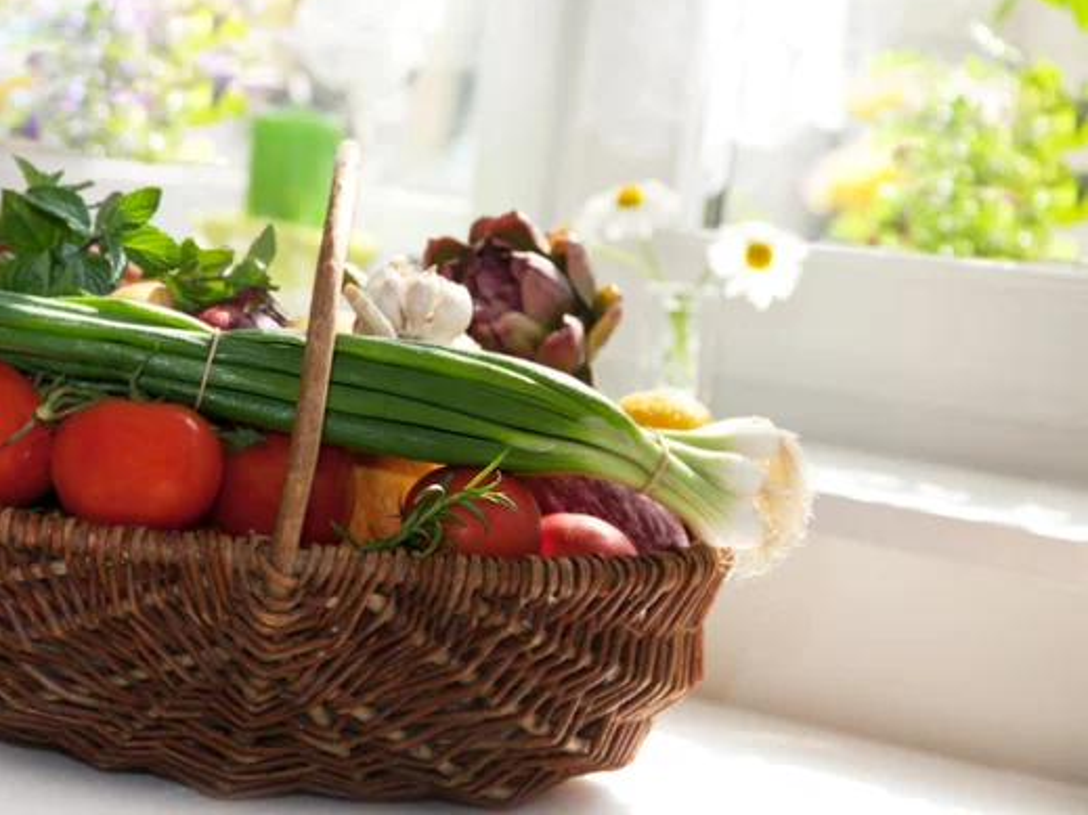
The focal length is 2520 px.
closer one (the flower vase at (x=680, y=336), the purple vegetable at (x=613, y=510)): the purple vegetable
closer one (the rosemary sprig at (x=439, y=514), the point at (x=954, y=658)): the rosemary sprig at (x=439, y=514)
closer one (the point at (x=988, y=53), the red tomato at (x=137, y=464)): the red tomato at (x=137, y=464)
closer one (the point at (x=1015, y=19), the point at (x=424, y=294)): the point at (x=424, y=294)
